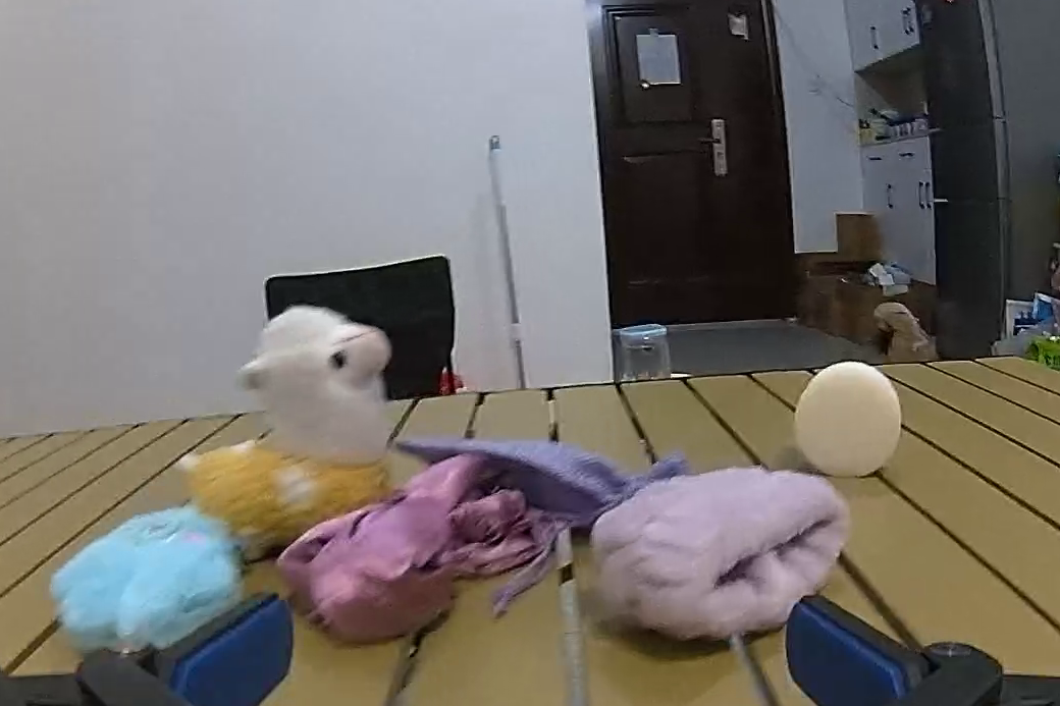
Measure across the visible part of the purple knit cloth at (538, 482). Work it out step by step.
Real size ≈ 3.3 cm
Edge pixels: (536, 510), (543, 440)
Apparent size = √((543 - 536)² + (510 - 440)²) = 70 px
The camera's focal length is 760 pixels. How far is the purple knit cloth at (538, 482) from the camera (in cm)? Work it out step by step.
Distance = focal length · real size / apparent size = 760 · 3.3 / 70 = 35.8 cm
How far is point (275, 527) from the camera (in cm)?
33.7
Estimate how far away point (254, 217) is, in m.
1.775
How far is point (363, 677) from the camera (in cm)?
25.1
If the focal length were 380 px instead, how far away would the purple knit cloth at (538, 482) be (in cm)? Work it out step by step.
Distance = focal length · real size / apparent size = 380 · 3.3 / 70 = 17.9 cm
